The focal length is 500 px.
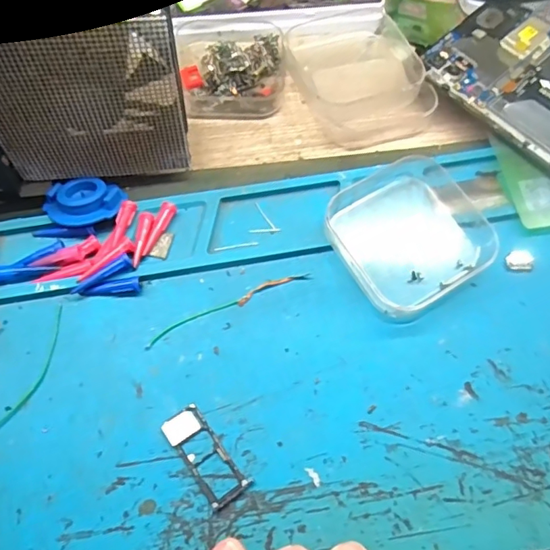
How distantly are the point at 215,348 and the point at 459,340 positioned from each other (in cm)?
10.4

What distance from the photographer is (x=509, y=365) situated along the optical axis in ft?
0.683

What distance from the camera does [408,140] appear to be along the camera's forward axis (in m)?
0.267

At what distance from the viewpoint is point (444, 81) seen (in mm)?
258

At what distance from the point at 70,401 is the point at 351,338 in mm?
117

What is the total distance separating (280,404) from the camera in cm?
20.0

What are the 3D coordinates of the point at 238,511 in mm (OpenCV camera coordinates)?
(-13, 86, 182)

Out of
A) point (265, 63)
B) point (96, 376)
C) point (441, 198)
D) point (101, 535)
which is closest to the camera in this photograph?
point (101, 535)

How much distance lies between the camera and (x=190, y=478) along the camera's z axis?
0.611ft

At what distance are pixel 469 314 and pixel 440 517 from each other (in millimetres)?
84

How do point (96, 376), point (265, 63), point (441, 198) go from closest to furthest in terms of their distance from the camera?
point (96, 376)
point (441, 198)
point (265, 63)

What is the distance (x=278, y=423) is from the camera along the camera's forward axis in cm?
19.6

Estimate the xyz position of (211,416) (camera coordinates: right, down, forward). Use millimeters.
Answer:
(-25, 56, 196)

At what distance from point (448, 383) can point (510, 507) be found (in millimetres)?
49

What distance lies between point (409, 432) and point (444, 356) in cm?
3.6

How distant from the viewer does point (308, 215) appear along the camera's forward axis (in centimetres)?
24.0

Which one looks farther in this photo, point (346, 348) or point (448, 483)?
point (346, 348)

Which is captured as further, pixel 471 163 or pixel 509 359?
pixel 471 163

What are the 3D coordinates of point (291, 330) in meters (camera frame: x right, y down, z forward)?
(0.007, 0.024, 0.214)

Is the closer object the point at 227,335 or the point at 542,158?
the point at 227,335

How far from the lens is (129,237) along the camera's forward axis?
224 millimetres

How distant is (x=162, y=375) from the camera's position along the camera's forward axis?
0.203 m

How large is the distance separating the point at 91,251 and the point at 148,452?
91mm
